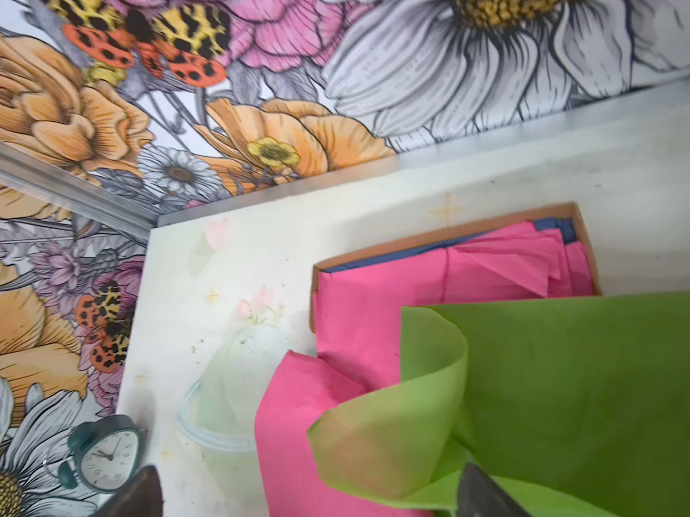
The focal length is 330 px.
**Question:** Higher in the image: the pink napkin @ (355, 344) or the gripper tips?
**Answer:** the pink napkin @ (355, 344)

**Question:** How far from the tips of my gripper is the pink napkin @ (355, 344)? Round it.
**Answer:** 21 cm

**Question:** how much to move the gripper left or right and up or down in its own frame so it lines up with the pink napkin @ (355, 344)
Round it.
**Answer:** 4 cm right, 9 cm down

